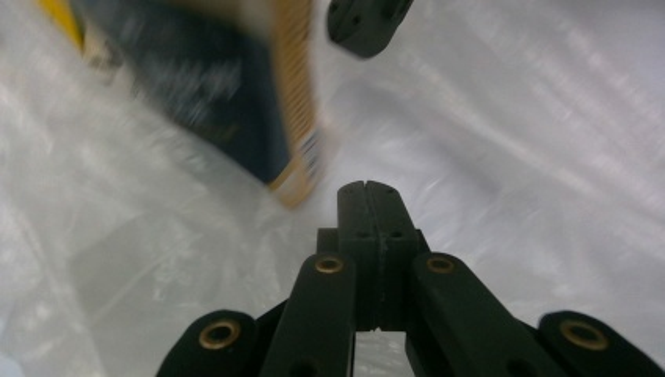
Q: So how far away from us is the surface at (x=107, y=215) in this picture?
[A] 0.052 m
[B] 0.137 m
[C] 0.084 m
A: [B]
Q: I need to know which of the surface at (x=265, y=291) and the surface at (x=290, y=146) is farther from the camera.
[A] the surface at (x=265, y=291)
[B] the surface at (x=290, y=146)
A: [A]
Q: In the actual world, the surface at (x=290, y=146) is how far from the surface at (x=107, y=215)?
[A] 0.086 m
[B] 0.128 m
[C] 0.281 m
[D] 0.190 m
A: [A]
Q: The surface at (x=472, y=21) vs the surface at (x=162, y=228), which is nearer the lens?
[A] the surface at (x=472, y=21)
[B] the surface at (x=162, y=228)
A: [B]
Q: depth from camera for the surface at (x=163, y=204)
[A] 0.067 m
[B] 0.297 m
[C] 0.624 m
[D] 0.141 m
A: [D]
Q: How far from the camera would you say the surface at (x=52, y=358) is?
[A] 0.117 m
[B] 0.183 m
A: [A]
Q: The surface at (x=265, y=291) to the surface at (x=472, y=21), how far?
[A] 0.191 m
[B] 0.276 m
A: [A]
